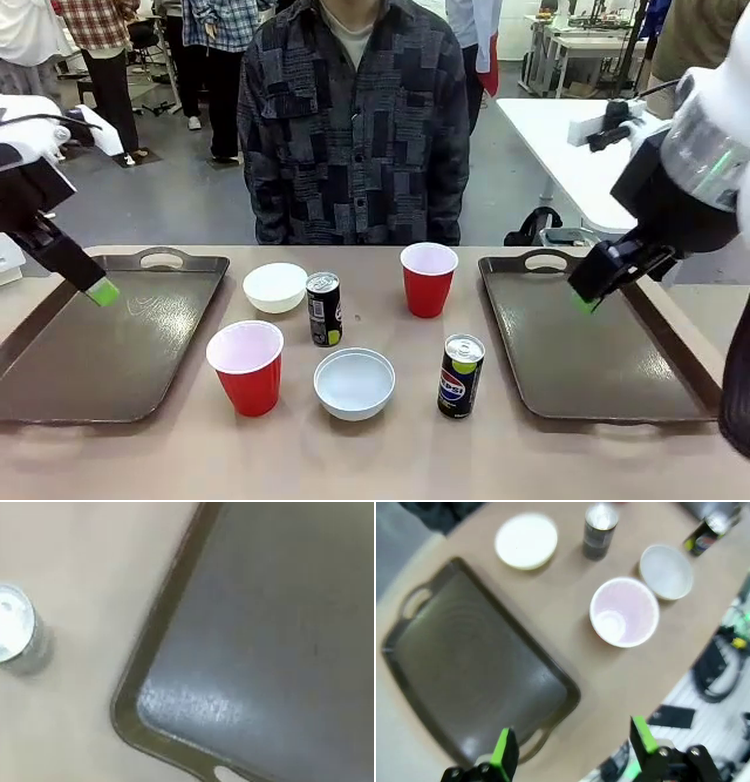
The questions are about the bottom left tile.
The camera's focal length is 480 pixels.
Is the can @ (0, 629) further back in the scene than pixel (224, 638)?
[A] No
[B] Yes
[A]
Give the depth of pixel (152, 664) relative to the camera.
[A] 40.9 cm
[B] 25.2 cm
[A]
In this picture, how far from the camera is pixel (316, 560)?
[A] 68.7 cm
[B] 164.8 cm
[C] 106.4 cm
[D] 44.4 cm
[D]
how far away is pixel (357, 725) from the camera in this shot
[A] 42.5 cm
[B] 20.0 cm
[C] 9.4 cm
[A]
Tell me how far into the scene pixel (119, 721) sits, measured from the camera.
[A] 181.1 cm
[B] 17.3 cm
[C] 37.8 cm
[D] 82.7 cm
[C]
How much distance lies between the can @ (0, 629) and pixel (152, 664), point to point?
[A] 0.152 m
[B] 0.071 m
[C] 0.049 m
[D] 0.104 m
[A]
